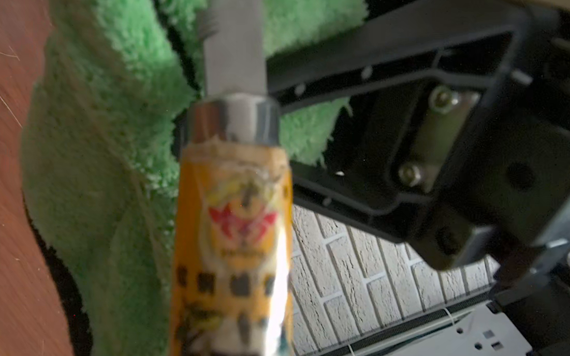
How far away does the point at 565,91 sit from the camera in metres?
0.090

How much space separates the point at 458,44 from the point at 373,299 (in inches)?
27.71

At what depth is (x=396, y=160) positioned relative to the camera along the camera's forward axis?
0.102 metres

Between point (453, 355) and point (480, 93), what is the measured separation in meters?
0.373

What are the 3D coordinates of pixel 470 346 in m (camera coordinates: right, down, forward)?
(0.177, 0.154, 0.387)

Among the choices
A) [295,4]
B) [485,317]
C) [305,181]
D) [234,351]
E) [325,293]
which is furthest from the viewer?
[325,293]

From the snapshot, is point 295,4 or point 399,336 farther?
point 399,336

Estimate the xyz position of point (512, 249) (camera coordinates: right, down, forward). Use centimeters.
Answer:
(5.8, 1.7, 10.4)

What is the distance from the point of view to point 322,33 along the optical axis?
0.082m

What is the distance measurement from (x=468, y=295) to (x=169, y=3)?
2.738 feet

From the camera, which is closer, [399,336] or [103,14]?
[103,14]

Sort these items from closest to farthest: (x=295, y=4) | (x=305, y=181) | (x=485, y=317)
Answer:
(x=295, y=4)
(x=305, y=181)
(x=485, y=317)

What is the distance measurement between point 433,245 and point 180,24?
0.088m

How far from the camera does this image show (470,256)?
0.345 feet

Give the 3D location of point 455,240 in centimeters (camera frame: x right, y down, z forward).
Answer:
(4.5, 1.6, 10.5)

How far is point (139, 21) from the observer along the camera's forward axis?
0.056 metres

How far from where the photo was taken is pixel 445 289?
0.753 metres

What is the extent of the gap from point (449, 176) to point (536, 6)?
0.130 ft

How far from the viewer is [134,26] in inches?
2.19

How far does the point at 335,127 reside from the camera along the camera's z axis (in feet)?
0.335

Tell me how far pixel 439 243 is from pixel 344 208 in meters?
0.028

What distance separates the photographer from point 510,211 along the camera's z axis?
0.098 m
